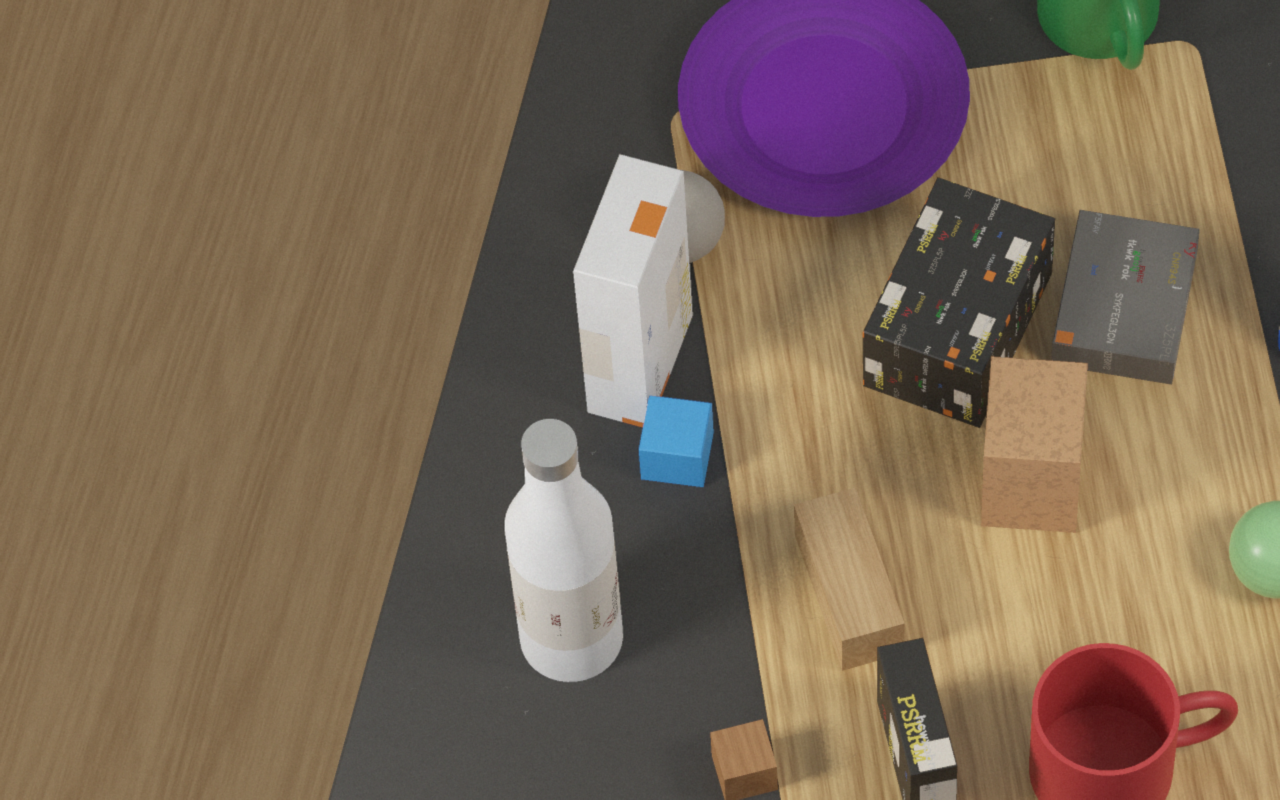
Q: distance camera the point at [1205, 765]
A. 10.85 metres B. 5.61 metres C. 2.90 metres D. 1.50 metres
A: C
Q: What's the distance from my viewpoint to the point at [219, 691]?
A. 3.93 metres B. 5.78 metres
A: A
Q: Distance of the plate at pixel [823, 101] from the lens?
A. 5.56 metres B. 3.13 metres
A: B
